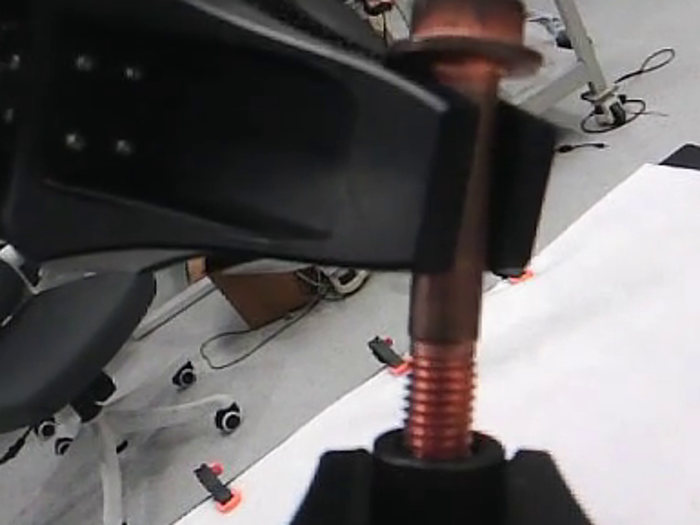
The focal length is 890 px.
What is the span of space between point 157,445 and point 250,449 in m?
0.340

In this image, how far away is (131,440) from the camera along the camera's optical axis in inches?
97.26

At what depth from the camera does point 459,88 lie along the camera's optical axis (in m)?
0.106

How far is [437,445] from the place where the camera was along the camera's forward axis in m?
0.106

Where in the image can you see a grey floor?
[697,13]

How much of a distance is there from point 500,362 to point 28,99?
57.6 centimetres

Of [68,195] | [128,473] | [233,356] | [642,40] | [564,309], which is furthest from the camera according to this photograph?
[642,40]

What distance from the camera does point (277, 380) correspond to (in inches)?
92.87

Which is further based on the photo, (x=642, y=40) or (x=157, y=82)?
(x=642, y=40)

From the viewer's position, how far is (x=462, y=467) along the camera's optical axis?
0.103 metres

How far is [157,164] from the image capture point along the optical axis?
0.408 ft

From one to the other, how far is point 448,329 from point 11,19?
81 millimetres

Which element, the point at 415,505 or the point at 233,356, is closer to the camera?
the point at 415,505

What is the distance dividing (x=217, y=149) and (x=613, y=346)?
54.3 cm

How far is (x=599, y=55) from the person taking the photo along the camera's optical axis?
9.922 feet

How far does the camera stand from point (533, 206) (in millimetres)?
112

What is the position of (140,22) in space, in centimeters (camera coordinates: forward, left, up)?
(11.7, 2.7, 3.1)

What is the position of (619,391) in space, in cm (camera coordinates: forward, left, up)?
(57.9, -17.9, -8.6)
